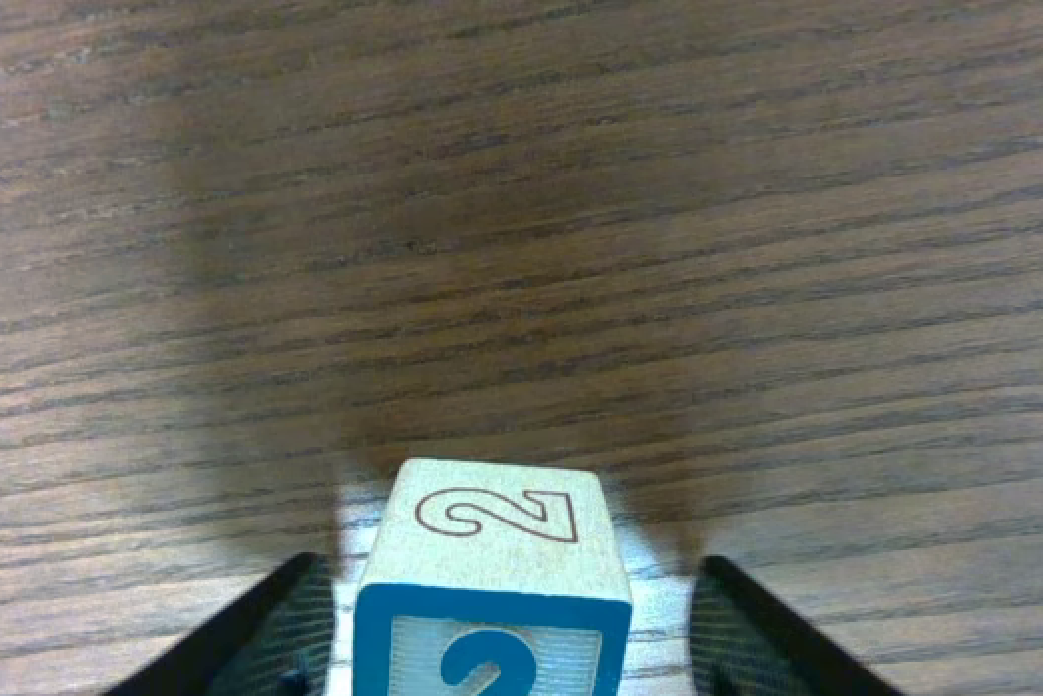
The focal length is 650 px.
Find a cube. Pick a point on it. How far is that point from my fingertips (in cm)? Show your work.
Where the fingertips would meet: pixel (499, 589), depth ≈ 9.5 cm
Cube: pixel (493, 609), depth ≈ 6.7 cm
Ahead = object depth − fingertip depth = 6.7 − 9.5 = -2.8 cm
Right of the fingertips ≈ 0.0 cm
Down from the fingertips ≈ -0.8 cm
Distance = √(ahead² + right² + down²) = √((-2.8)² + 0.0² + (-0.8)²) = 2.9 cm
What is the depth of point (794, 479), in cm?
10.0
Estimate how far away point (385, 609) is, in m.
0.067
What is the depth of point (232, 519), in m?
0.103
